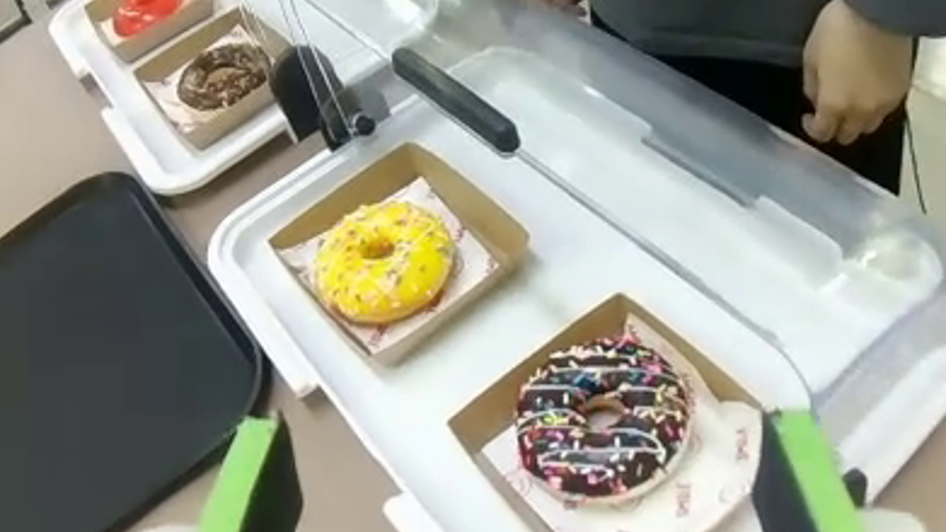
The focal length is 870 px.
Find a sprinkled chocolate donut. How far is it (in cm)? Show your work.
Pixel: (579, 458)
Opposite edges: (516, 417), (690, 417)
Span in the image = 690 − 516 = 174 px
True span ≈ 9.1 cm
Depth = focal length × true span ÷ span in the image = 870 × 9.1 ÷ 174 = 45.5 cm
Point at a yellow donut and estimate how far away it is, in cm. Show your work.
Pixel: (385, 259)
Opposite edges: (319, 294), (449, 229)
Span in the image = √((449 − 319)² + (294 − 229)²) = 145 px
True span ≈ 9.4 cm
Depth = focal length × true span ÷ span in the image = 870 × 9.4 ÷ 145 = 56.4 cm
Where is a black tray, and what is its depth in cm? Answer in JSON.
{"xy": [85, 368], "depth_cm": 59.1}
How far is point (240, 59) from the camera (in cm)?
77.4
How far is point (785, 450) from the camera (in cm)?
13.1
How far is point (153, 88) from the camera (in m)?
0.808
